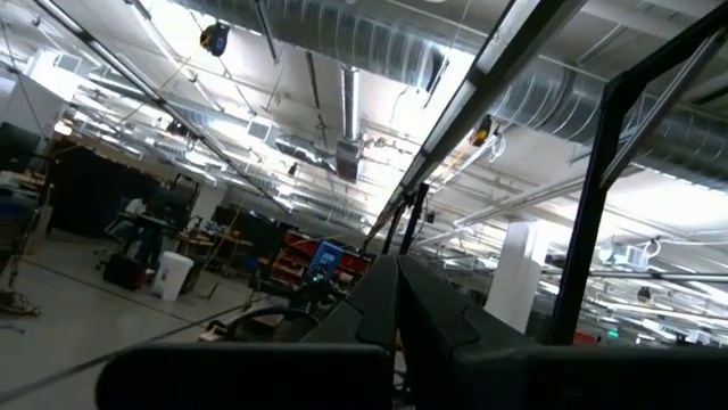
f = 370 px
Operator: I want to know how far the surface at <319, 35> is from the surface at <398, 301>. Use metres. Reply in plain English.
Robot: Roughly 2.62 m in a straight line.
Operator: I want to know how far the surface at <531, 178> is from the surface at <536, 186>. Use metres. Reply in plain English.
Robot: Roughly 0.18 m in a straight line.
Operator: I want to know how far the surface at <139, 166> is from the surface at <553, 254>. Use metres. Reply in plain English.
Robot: Roughly 6.15 m in a straight line.
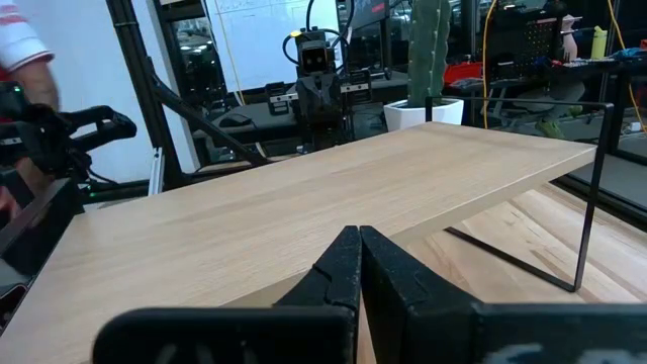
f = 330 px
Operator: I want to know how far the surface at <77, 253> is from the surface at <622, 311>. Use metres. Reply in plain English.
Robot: Roughly 0.28 m in a straight line.
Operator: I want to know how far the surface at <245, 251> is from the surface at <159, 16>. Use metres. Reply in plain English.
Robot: Roughly 3.94 m in a straight line.
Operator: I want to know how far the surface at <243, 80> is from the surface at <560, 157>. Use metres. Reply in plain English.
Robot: Roughly 3.40 m in a straight line.
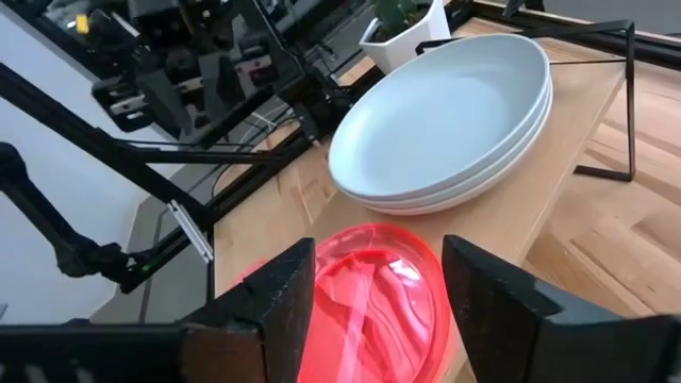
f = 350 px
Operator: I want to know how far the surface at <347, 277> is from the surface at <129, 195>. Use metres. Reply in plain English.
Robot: Roughly 3.47 m in a straight line.
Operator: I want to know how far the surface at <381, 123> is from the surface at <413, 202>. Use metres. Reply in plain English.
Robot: Roughly 0.14 m in a straight line.
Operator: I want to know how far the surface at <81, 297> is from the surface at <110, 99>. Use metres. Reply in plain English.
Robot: Roughly 3.07 m in a straight line.
